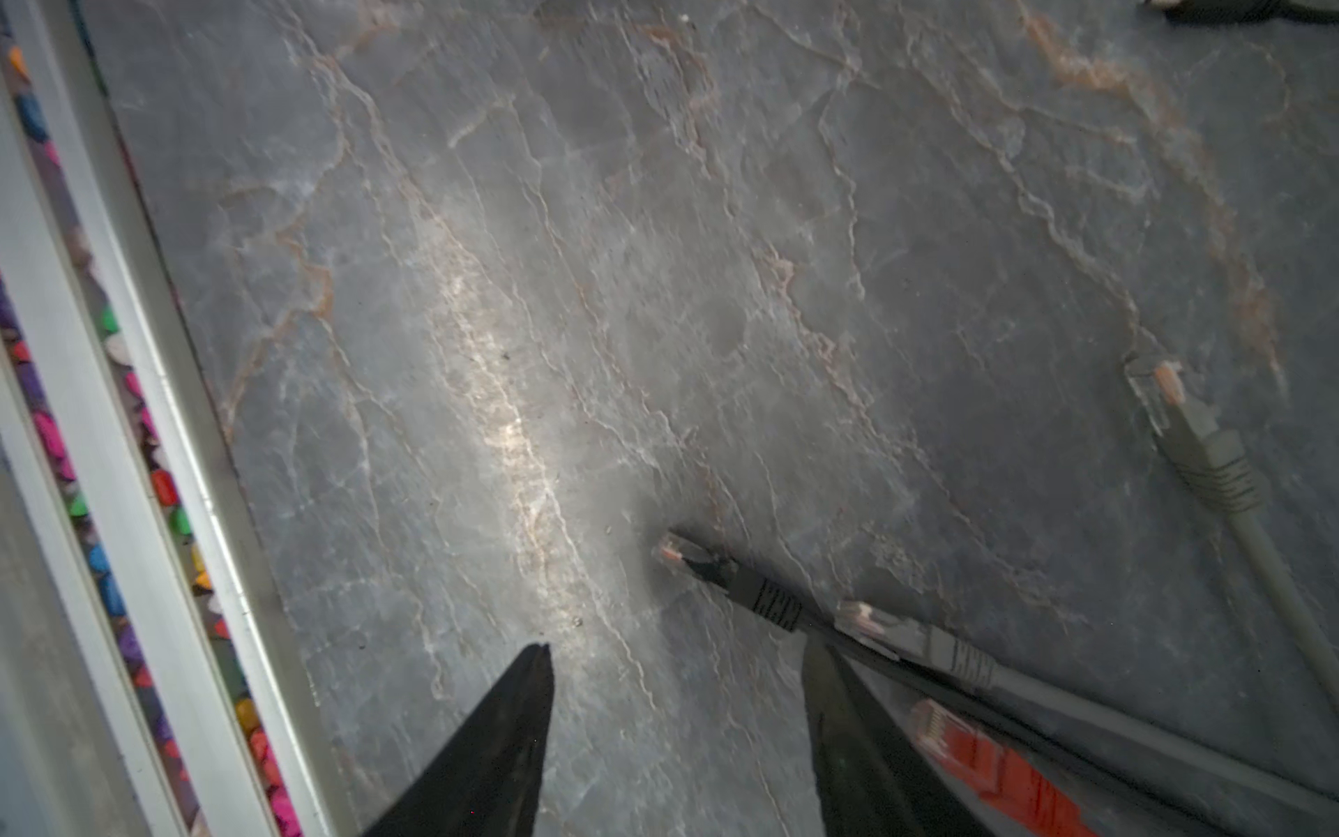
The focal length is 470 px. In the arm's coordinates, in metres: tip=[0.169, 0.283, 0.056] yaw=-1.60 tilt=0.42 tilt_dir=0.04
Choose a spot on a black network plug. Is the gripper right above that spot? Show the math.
Black network plug: at (707, 565)
Spot straight below the gripper: (675, 574)
Offset right in the image: about 0.009 m
Offset up in the image: about 0.008 m
Image right, in the arm's axes = (cos(yaw), sin(yaw)) = (cos(-1.60), sin(-1.60)) = (-0.029, -1.000)
Image up, in the arm's axes = (-sin(yaw), cos(yaw)) = (1.000, -0.029)
Move = offset right * image right + offset up * image up = 0.009 * (-0.029, -1.000) + 0.008 * (1.000, -0.029) = (0.008, -0.009) m
Goal = tip + move = (0.169, 0.283) + (0.008, -0.009) = (0.177, 0.274) m
Distance to move = sqrt(0.008^2 + (-0.009)^2) = 0.012 m
Lined up (within 0.02 m)? 0.012 < 0.02, so yes
